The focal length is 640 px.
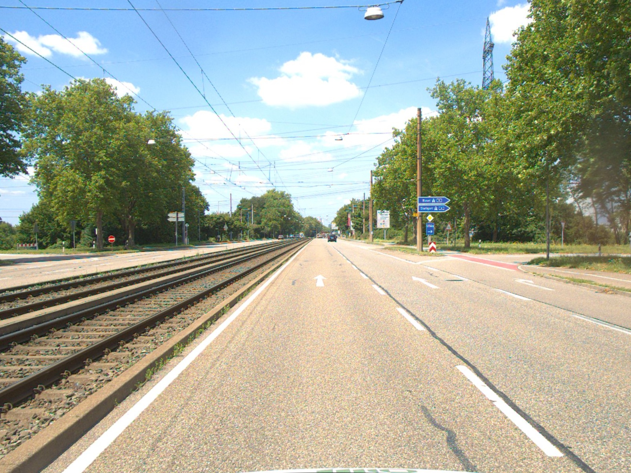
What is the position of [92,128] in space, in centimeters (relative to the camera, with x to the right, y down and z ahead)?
(-2322, -1072, 6700)

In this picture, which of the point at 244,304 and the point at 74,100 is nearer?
the point at 244,304

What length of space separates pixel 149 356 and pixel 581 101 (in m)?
22.5

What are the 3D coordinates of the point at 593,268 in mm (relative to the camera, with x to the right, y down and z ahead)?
(11796, 1288, 26697)

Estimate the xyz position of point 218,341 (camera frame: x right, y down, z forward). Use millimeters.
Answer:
(-1362, 1409, 9032)

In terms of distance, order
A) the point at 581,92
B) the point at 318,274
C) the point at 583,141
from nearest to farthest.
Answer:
the point at 318,274, the point at 581,92, the point at 583,141

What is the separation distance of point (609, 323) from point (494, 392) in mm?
6247

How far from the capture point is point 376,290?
17.3 m

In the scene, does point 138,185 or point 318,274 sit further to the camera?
point 138,185

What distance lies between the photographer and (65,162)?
65007 millimetres

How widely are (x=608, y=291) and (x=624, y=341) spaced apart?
9.51 m

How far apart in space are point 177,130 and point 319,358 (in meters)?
75.3

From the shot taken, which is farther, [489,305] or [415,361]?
[489,305]

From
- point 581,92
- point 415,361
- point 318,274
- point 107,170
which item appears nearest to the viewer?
point 415,361

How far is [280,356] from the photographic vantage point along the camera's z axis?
790 centimetres

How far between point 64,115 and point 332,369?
67.9 meters

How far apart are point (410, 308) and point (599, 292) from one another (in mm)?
7509

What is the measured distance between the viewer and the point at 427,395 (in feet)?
20.1

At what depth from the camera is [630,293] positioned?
17.2m

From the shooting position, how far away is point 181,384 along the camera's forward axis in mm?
6478

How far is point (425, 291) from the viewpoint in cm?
1745

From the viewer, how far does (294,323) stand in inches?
434

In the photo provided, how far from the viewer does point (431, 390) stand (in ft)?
20.8
